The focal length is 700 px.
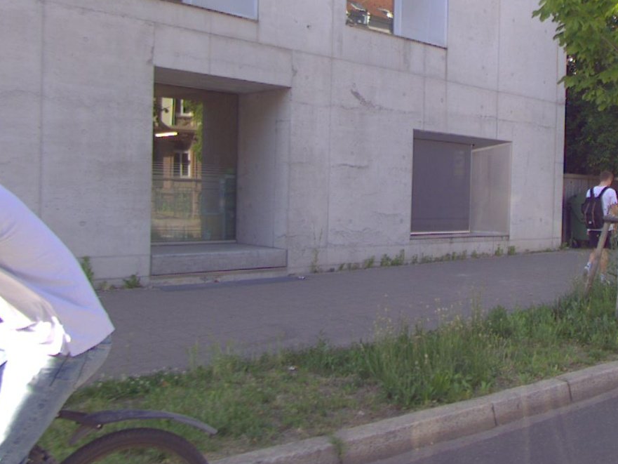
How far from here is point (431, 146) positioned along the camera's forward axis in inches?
564

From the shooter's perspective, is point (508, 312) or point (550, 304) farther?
point (550, 304)

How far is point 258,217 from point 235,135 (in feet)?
5.45

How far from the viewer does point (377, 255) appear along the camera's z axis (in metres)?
13.1

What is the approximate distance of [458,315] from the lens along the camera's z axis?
799 centimetres

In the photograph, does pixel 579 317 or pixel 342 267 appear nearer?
pixel 579 317

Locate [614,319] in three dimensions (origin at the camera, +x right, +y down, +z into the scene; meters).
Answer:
(3.23, 0.89, 7.12)

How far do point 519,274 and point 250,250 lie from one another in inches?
186

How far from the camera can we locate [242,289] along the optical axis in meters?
10.1

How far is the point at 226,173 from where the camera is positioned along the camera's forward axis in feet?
43.0

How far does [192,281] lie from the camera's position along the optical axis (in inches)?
428

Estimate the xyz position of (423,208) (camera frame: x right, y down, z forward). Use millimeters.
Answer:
(2367, -466, 14240)

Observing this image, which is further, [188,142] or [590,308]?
[188,142]

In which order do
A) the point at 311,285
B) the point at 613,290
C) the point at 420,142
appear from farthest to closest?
the point at 420,142
the point at 311,285
the point at 613,290

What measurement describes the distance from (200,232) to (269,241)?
1268 mm

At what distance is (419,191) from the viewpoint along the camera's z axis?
14.2 metres

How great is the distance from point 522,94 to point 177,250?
9031mm

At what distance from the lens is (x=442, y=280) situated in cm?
1116

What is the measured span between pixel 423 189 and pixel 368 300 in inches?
215

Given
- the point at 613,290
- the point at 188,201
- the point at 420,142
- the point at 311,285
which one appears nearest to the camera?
the point at 613,290

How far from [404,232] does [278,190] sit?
2.91m

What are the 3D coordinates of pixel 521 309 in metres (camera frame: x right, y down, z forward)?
(2.65, 0.94, 8.50)

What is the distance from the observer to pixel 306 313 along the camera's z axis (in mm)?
8344
